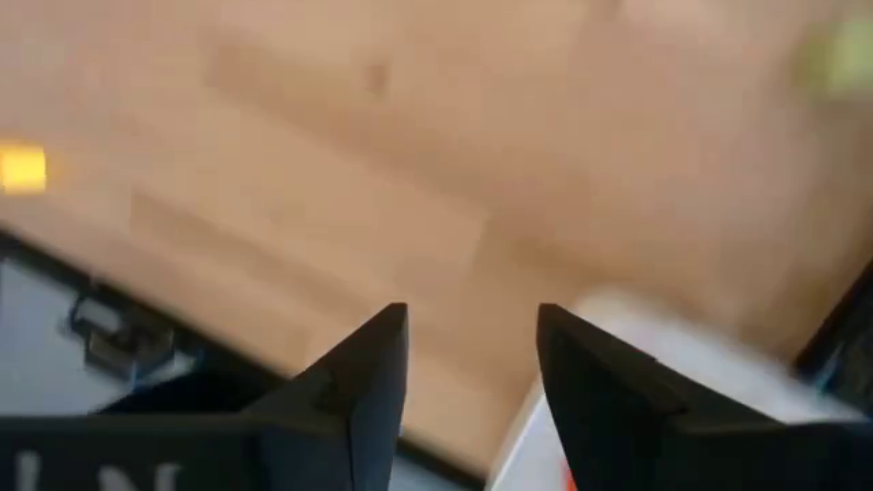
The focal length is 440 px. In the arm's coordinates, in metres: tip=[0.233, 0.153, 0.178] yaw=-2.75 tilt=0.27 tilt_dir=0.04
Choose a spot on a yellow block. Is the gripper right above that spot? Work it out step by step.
Yellow block: at (22, 157)
Where the gripper would land: (529, 199)
Offset right in the picture ≈ -0.405 m
Offset up in the picture ≈ 0.021 m
Picture right, in the arm's axes = (cos(yaw), sin(yaw)) = (cos(-2.75), sin(-2.75)) = (-0.924, -0.382)
Picture up, in the arm's axes = (-sin(yaw), cos(yaw)) = (0.382, -0.924)
Move = offset right × picture right + offset up × picture up = -0.405 × (-0.924, -0.382) + 0.021 × (0.382, -0.924) = (0.382, 0.135) m
New position = tip + move = (0.233, 0.153) + (0.382, 0.135) = (0.615, 0.288) m
Distance to move = √(0.382² + 0.135²) = 0.405 m
Lined up (within 0.02 m)? 0.405 ≥ 0.02, so no
